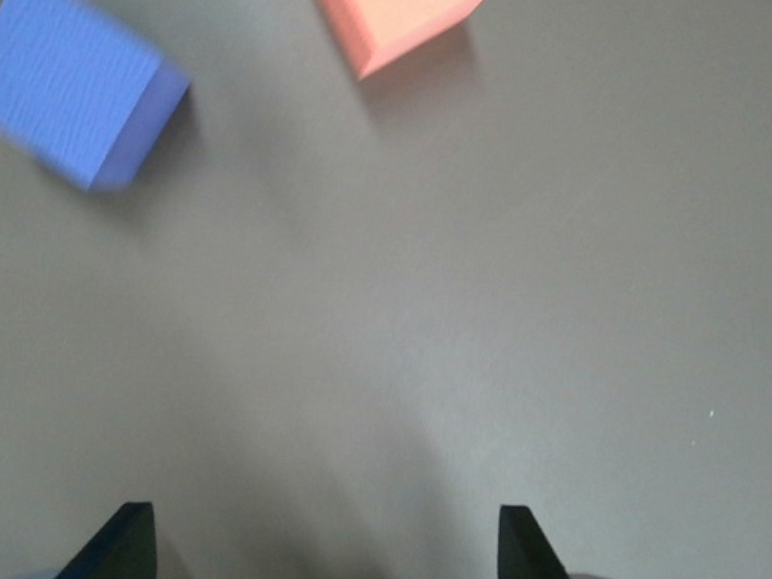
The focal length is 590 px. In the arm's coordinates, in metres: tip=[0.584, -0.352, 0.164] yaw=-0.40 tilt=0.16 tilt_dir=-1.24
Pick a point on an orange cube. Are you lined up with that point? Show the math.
Orange cube: pixel (386, 2)
Going straight down, the gripper lands at: (311, 366)
Offset right in the picture ≈ 0.035 m
Offset up in the picture ≈ 0.171 m
Picture right, in the arm's axes = (cos(yaw), sin(yaw)) = (cos(-0.40), sin(-0.40)) = (0.921, -0.389)
Picture up, in the arm's axes = (-sin(yaw), cos(yaw)) = (0.389, 0.921)
Move = offset right × picture right + offset up × picture up = 0.035 × (0.921, -0.389) + 0.171 × (0.389, 0.921) = (0.099, 0.144) m
Target = tip + move = (0.584, -0.352) + (0.099, 0.144) = (0.683, -0.208) m
Length of the move = √(0.099² + 0.144²) = 0.175 m
Lined up (within 0.02 m)? 0.175 ≥ 0.02, so no
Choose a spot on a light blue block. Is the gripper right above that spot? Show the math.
Light blue block: pixel (62, 78)
Going straight down, the gripper lands at: (311, 366)
Offset right in the picture ≈ -0.096 m
Offset up in the picture ≈ 0.142 m
Picture right, in the arm's axes = (cos(yaw), sin(yaw)) = (cos(-0.40), sin(-0.40)) = (0.921, -0.389)
Picture up, in the arm's axes = (-sin(yaw), cos(yaw)) = (0.389, 0.921)
Move = offset right × picture right + offset up × picture up = -0.096 × (0.921, -0.389) + 0.142 × (0.389, 0.921) = (-0.033, 0.168) m
Target = tip + move = (0.584, -0.352) + (-0.033, 0.168) = (0.551, -0.184) m
Length of the move = √((-0.033)² + 0.168²) = 0.171 m
Lined up (within 0.02 m)? 0.171 ≥ 0.02, so no
